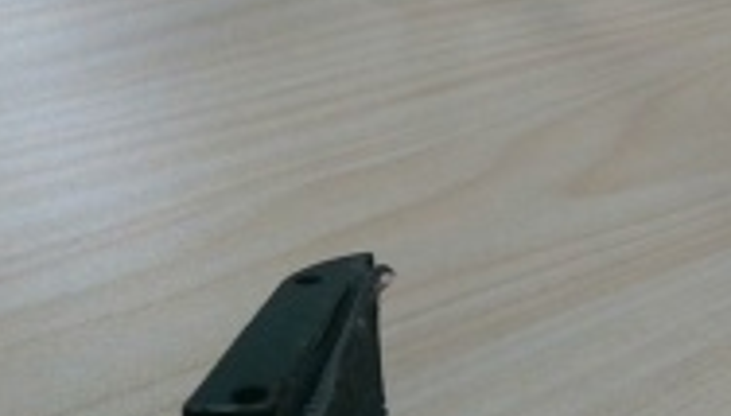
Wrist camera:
I'd like to know which is nearer the camera: the spot at pixel column 402, row 382 or the spot at pixel column 130, row 223. Answer: the spot at pixel column 402, row 382
I'd like to know which is nearer the camera: the spot at pixel column 557, row 141 or the spot at pixel column 243, row 277. Answer: the spot at pixel column 243, row 277
I'd like to know which is nearer the camera: the spot at pixel column 620, row 208 or the spot at pixel column 651, row 44. Answer: the spot at pixel column 620, row 208
Can you estimate how far the spot at pixel column 118, row 110 is from the spot at pixel column 130, row 223? No need to be exact. Answer: 4 cm
In this image, is the spot at pixel column 118, row 110 over 40 cm away from the camera? Answer: no
How far is the spot at pixel column 402, row 382 located from the spot at pixel column 651, row 44? No need to be exact. Answer: 15 cm
